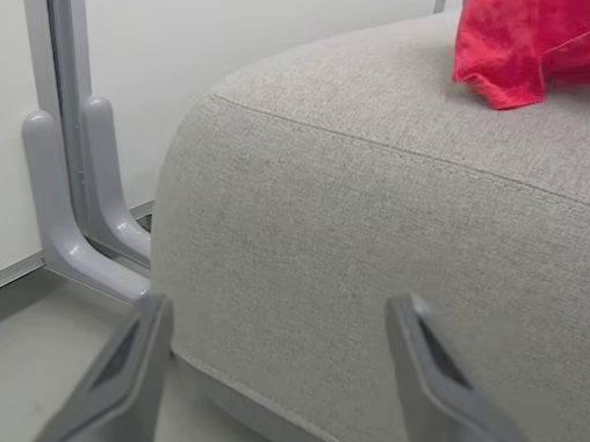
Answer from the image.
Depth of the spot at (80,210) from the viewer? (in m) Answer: 0.705 m
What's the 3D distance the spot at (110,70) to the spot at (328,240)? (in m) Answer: 0.450 m
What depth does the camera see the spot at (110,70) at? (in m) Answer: 0.676 m
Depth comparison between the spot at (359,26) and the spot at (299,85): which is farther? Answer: The spot at (359,26)
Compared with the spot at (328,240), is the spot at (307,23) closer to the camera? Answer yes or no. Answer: No
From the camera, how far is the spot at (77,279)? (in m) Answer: 0.648 m
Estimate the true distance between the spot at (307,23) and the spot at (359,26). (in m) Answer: 0.205 m
